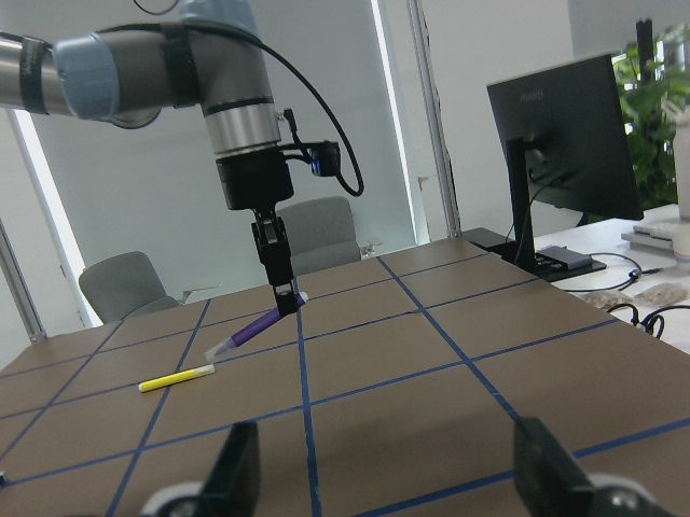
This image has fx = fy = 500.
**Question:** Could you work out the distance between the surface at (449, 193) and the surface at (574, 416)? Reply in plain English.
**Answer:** The distance is about 90.0 cm.

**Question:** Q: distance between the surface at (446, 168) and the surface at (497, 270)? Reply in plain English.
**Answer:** roughly 40.3 cm

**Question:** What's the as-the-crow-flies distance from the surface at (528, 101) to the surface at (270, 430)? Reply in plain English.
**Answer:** ~89.5 cm

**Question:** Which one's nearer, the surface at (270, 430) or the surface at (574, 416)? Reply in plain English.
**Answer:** The closer one is the surface at (574, 416).

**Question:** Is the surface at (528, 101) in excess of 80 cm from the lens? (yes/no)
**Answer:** yes

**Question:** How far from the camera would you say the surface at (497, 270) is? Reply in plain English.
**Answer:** It's roughly 106.1 cm from the lens.

